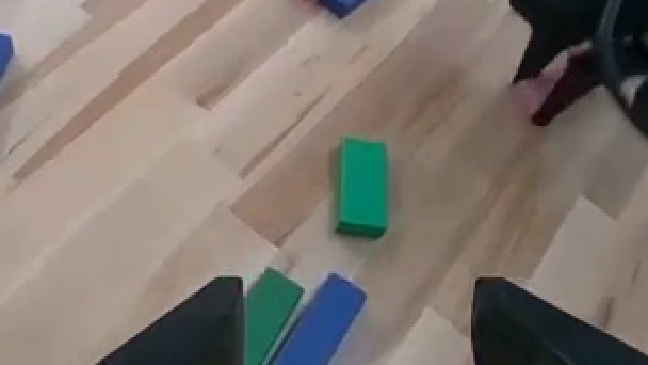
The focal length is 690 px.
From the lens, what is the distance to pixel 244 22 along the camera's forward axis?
1.564 ft

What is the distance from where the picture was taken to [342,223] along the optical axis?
1.335 ft

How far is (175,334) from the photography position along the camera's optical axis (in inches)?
3.25

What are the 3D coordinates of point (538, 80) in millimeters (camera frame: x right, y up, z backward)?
(151, 72, -494)

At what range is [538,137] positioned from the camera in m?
0.495

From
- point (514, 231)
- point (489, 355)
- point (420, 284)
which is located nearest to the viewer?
point (489, 355)

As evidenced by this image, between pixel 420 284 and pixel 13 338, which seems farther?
pixel 420 284

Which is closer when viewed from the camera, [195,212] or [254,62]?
[195,212]

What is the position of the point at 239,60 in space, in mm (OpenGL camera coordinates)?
(-56, 81, -460)

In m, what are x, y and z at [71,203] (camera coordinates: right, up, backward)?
(-0.141, -0.012, -0.381)

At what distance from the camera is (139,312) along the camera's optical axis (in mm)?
363

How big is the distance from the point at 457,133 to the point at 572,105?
104 millimetres

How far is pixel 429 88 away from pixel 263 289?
0.202 m

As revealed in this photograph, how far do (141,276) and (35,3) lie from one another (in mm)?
200

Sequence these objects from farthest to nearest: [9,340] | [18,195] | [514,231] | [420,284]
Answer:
[514,231], [420,284], [18,195], [9,340]

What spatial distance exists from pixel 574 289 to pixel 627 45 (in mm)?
152

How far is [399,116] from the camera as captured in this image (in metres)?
0.472

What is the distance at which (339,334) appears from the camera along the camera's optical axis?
0.371 m

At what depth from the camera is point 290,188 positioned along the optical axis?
1.387 feet

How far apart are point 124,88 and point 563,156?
30.3 cm

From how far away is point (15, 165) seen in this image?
384mm

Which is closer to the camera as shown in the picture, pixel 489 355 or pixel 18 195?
pixel 489 355
